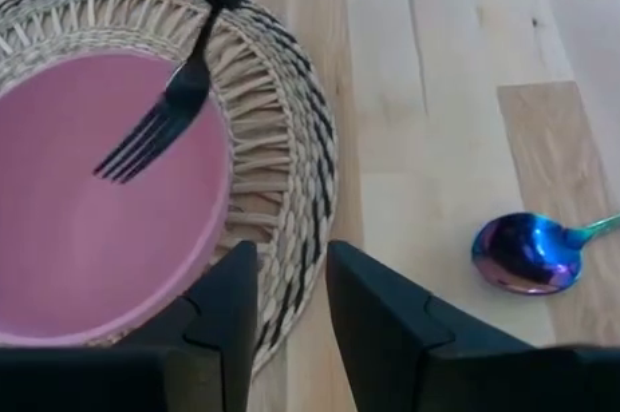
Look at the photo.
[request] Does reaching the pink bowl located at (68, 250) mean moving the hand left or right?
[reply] Left
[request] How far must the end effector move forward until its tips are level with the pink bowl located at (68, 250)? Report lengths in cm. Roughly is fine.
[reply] 13 centimeters
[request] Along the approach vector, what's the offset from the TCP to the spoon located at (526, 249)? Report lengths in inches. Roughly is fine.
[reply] 3 inches
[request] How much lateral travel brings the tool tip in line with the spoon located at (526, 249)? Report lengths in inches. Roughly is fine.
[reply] Right: 5 inches
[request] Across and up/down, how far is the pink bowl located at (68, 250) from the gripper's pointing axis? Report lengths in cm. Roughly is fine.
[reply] Left: 12 centimeters / down: 6 centimeters
